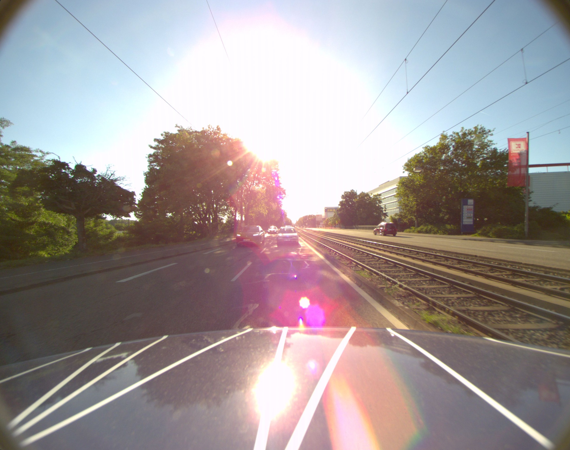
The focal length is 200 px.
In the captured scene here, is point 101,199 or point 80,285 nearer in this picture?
point 80,285

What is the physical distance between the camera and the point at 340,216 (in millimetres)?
79526

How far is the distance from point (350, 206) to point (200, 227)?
6053 cm

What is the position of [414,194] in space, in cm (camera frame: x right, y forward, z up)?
(1791, 2801, 464)

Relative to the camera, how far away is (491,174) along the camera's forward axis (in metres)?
25.4

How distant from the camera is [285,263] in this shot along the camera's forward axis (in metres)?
8.83

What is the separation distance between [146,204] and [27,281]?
34.5m

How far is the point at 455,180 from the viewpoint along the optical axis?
25772mm

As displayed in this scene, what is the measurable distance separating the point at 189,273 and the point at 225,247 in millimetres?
8613

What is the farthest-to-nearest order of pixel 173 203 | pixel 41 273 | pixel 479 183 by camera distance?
pixel 479 183 > pixel 173 203 > pixel 41 273

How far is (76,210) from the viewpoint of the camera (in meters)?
9.72

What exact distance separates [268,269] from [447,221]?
33463mm

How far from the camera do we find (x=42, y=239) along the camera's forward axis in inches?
797

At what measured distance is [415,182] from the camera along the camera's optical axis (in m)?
30.3

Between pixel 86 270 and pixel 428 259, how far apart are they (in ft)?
49.5

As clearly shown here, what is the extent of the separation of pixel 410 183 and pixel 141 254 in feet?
106

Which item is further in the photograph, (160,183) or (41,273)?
(160,183)

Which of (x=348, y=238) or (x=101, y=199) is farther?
(x=348, y=238)

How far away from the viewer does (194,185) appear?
699 inches

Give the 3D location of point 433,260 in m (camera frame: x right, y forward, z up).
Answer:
(7.23, 9.81, -1.62)

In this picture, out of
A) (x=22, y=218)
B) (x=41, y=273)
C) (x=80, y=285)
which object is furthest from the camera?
(x=22, y=218)

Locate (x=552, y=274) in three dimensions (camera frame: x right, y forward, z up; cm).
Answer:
(821, 616, -145)

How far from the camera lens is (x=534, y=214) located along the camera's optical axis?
78.8ft
